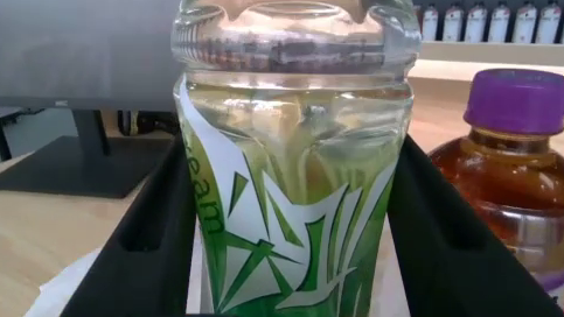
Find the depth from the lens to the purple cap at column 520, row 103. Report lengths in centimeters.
Roughly 11.6 cm.
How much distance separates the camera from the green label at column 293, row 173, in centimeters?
8.7 cm or so.
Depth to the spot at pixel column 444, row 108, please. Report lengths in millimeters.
Looks like 460 mm.
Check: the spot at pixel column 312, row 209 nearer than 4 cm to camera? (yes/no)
no
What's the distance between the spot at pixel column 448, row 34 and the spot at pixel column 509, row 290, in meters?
Straight line: 1.842 m.
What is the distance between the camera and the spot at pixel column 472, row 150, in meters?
0.129 m.
